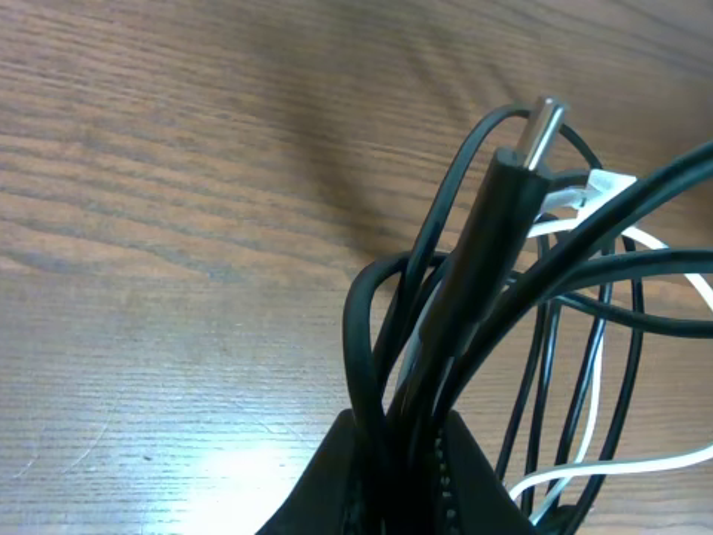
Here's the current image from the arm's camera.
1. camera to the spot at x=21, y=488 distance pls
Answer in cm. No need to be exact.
26 cm
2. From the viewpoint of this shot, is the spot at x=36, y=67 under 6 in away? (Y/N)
N
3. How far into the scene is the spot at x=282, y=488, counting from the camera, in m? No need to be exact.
0.29 m
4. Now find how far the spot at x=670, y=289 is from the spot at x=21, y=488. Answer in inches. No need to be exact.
17 in
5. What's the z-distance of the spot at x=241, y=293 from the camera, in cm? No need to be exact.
29 cm
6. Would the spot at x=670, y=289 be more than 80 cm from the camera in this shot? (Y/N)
N
